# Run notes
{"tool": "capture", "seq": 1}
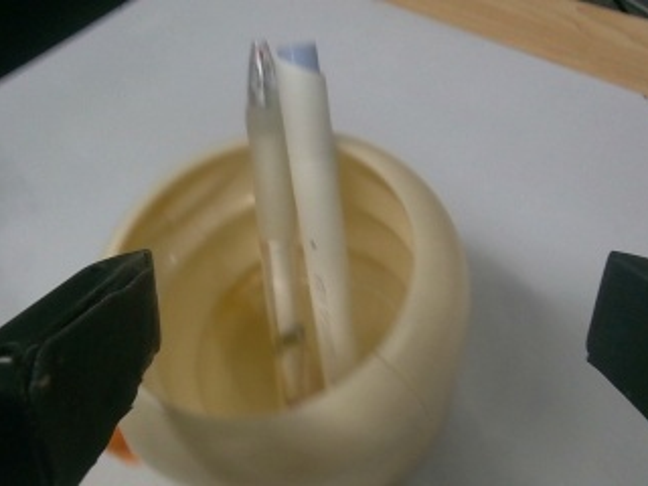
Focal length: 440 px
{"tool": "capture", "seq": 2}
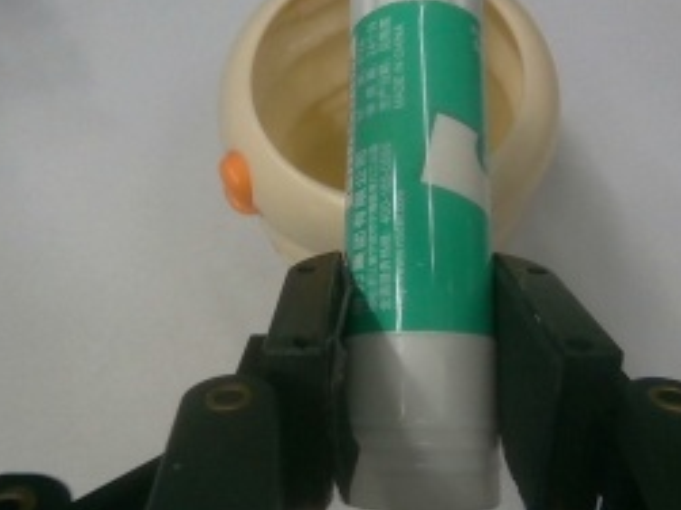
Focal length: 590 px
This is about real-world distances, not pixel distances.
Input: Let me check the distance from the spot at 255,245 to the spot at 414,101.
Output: 0.171 meters.
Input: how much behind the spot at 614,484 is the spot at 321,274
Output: 0.025 meters.
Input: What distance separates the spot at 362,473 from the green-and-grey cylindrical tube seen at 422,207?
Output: 0.041 meters.
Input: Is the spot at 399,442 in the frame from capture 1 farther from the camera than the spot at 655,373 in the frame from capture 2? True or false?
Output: False.
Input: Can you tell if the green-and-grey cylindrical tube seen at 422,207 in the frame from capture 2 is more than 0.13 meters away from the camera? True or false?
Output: False.
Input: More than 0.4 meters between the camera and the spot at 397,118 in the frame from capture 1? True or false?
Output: False.
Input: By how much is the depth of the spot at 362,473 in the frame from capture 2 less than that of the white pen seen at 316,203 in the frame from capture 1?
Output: 0.034 meters.
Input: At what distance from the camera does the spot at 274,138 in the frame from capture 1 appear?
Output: 0.121 meters.
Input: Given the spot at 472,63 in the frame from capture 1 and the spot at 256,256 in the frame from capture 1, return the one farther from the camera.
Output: The spot at 472,63 in the frame from capture 1.
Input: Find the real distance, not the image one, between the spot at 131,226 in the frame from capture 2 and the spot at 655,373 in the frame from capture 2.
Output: 0.232 meters.
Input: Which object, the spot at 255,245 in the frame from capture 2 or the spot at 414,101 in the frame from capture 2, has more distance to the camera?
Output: The spot at 255,245 in the frame from capture 2.
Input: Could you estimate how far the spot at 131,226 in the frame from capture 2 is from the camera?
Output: 0.269 meters.
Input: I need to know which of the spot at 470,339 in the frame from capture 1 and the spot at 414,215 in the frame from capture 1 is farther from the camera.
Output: The spot at 470,339 in the frame from capture 1.
